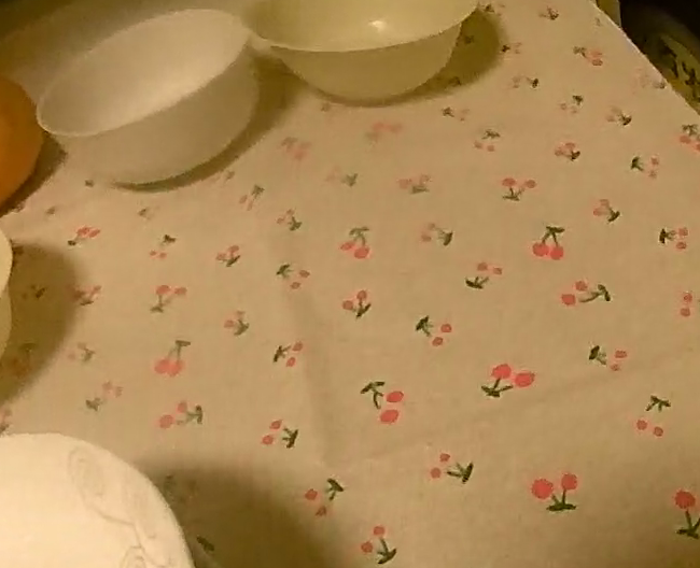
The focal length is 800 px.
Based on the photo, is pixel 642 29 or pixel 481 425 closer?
pixel 481 425

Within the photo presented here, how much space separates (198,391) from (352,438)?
6.5 cm

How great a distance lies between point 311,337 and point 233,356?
3.0 cm

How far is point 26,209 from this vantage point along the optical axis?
41.0 centimetres

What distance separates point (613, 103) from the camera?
348 mm

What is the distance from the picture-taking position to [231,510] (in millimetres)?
249

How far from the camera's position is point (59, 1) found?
447mm

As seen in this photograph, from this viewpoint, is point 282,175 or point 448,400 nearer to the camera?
point 448,400

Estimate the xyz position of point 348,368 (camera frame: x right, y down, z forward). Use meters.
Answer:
(-0.001, 0.029, 0.280)

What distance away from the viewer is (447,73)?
401mm

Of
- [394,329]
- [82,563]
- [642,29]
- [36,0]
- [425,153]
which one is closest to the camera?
[82,563]

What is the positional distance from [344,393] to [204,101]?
156mm

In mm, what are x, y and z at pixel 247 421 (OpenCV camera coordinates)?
(-35, 47, 273)

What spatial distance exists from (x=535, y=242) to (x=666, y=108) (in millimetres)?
104

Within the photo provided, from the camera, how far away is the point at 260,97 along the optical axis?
0.425 meters

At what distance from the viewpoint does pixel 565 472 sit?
0.762ft

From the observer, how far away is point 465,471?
24.0 centimetres

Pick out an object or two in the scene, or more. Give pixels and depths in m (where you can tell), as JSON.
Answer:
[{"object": "cherry-print tablecloth", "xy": [528, 381], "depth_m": 0.259}, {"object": "white bowl", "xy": [151, 96]}, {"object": "small cream bowl", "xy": [366, 20], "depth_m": 0.424}]
